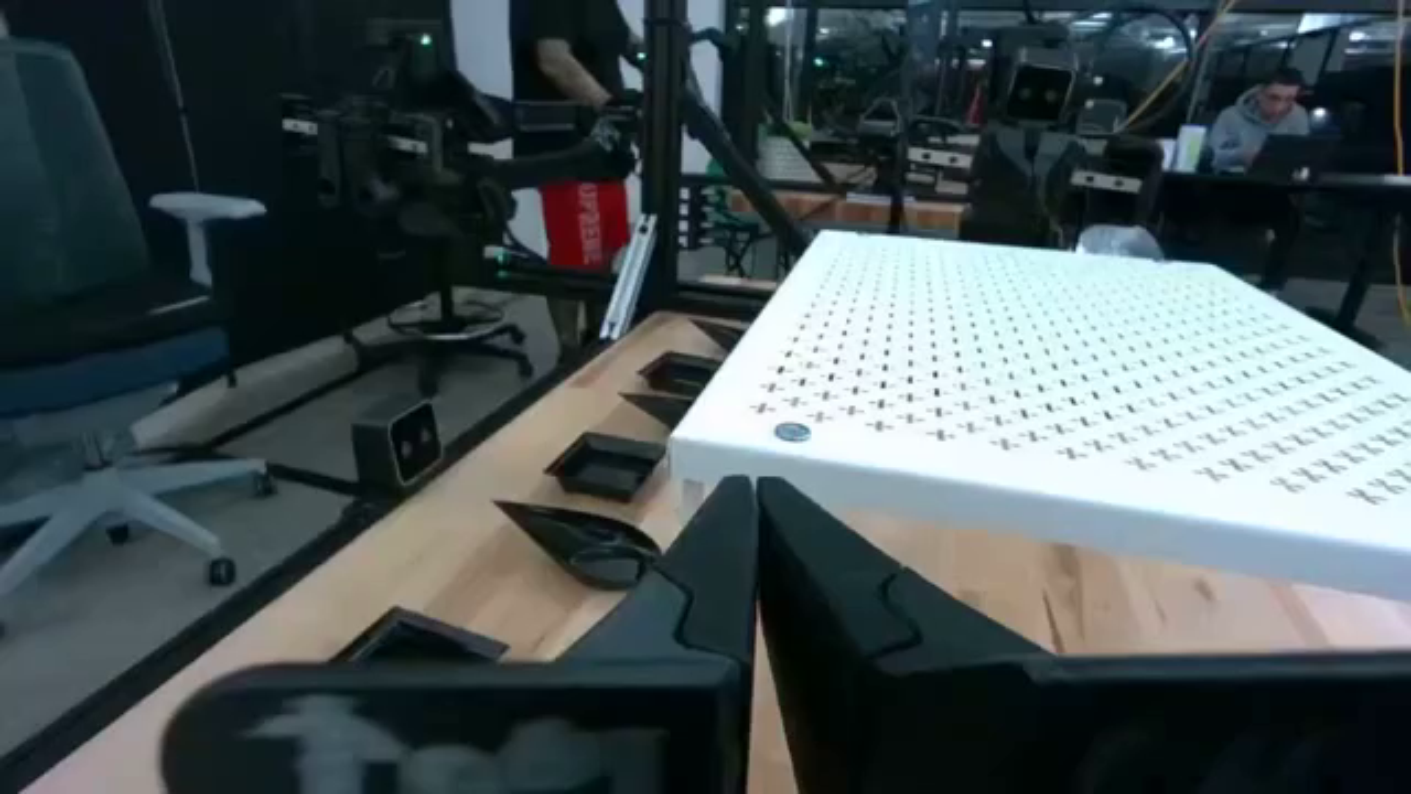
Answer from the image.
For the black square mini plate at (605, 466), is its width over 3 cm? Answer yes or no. Yes.
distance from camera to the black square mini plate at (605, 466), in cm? 45.9 cm from the camera.
